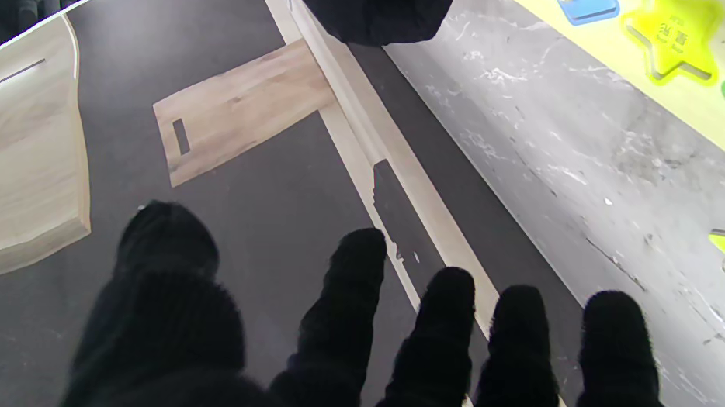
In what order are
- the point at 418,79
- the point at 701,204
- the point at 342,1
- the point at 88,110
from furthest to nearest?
the point at 88,110, the point at 418,79, the point at 342,1, the point at 701,204

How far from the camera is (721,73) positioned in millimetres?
162

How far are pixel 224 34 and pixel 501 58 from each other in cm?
67.3

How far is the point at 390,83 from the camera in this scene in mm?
622

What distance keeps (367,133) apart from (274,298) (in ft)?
0.913

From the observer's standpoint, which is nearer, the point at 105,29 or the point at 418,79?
the point at 418,79

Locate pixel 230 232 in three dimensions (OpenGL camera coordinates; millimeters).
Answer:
(-195, -43, -622)

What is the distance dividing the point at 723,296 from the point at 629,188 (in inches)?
2.82

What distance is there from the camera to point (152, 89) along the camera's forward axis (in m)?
0.788

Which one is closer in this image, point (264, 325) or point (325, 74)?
point (264, 325)

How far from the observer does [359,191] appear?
610 mm

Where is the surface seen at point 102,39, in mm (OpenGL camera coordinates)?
(-545, 341, -888)

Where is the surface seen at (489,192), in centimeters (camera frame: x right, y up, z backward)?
(14.0, 1.2, -47.0)

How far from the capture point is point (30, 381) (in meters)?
0.557

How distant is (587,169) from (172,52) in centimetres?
80.1

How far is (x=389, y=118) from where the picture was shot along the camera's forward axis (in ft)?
2.102

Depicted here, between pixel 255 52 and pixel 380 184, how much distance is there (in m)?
0.380

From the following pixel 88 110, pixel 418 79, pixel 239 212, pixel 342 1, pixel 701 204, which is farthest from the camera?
pixel 88 110

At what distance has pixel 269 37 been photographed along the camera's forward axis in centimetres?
79.7

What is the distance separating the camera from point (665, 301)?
26.7 centimetres

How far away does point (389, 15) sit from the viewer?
279mm

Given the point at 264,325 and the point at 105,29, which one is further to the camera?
the point at 105,29

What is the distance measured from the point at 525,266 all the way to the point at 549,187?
0.167m
